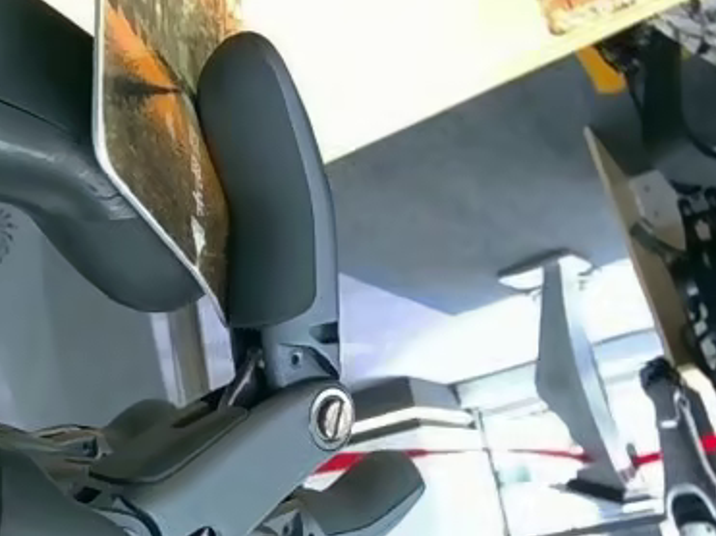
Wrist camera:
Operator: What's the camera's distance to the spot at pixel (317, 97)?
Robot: 58.1 centimeters
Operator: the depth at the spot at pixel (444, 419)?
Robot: 629.9 centimeters
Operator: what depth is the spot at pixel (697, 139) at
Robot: 103.8 centimeters
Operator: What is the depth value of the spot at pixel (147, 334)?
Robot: 123.9 centimeters
